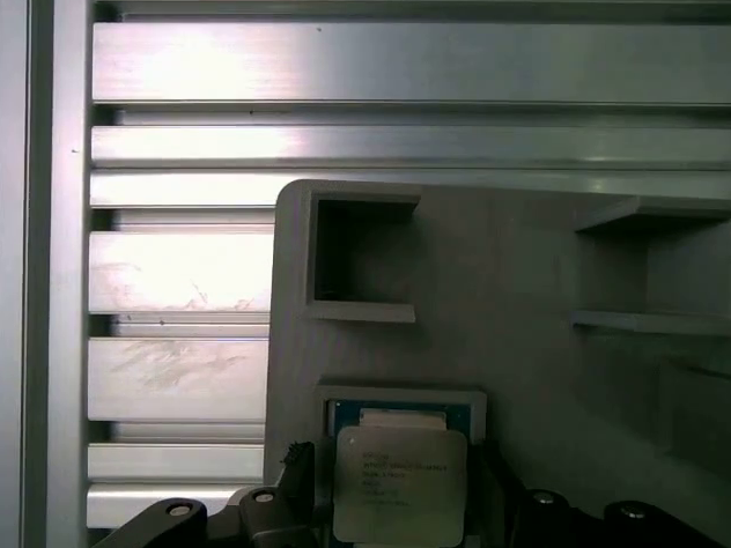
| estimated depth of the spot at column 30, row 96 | 172 millimeters |
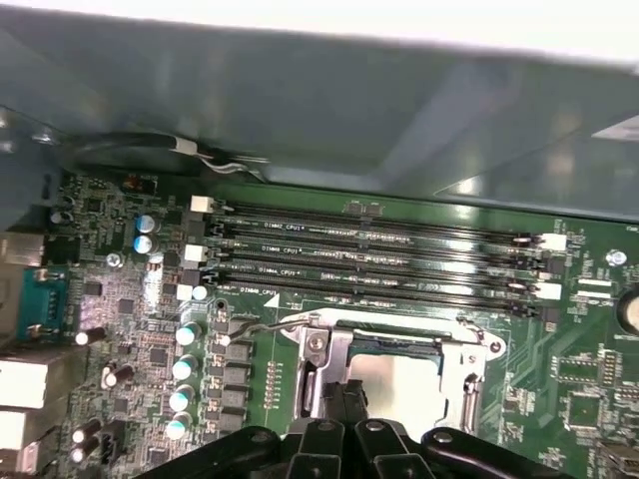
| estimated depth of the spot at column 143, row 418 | 179 millimeters |
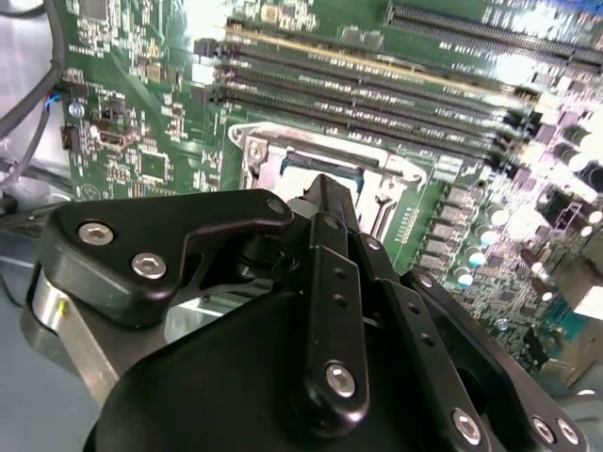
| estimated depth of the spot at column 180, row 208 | 90 millimeters |
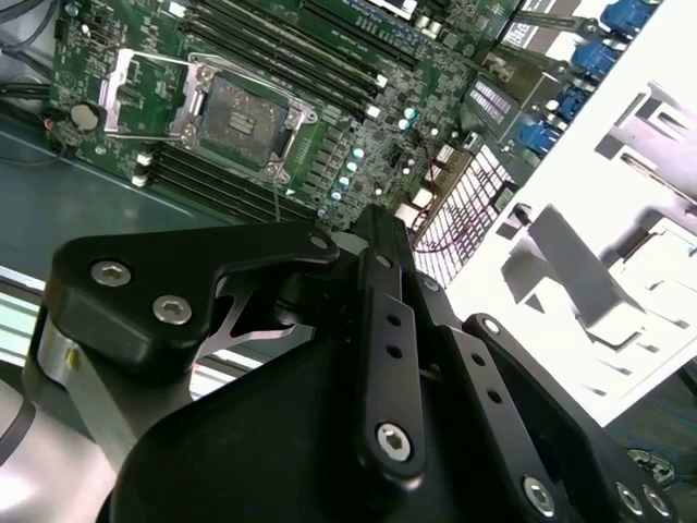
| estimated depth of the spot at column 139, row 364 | 68 millimeters |
